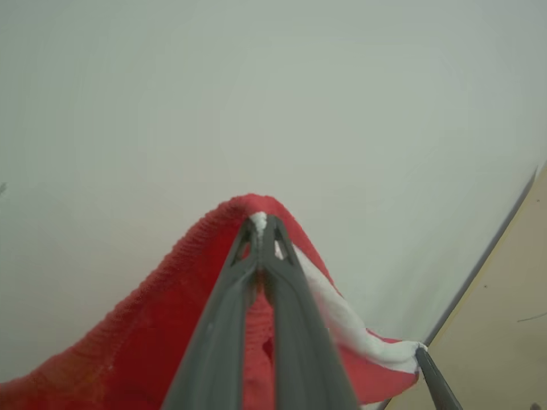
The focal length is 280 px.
**Question:** How much distance separates the camera from the pale wall at (119,113)? (in inches) Leave out the unit.
**Answer:** 8.8

**Question:** Give me the range from the camera to the surface at (80,50). (in inches) Leave out the unit.
**Answer:** 7.9

**Question:** Give me the range from the camera to the surface at (113,282). (in inches) Leave out the unit.
**Answer:** 11.0

**Question:** Could you check if the surface at (113,105) is closer to the camera than 4 inches? Write 1 for yes and 0 for no.
**Answer:** 0

**Question:** how far is the pale wall at (119,113) from the surface at (188,121) in real life
(in inches) Leave out the unit.
**Answer:** 2.2

**Question:** The surface at (37,281) nearer to the lens than the surface at (56,53)? Write 1 for yes and 0 for no.
**Answer:** 0

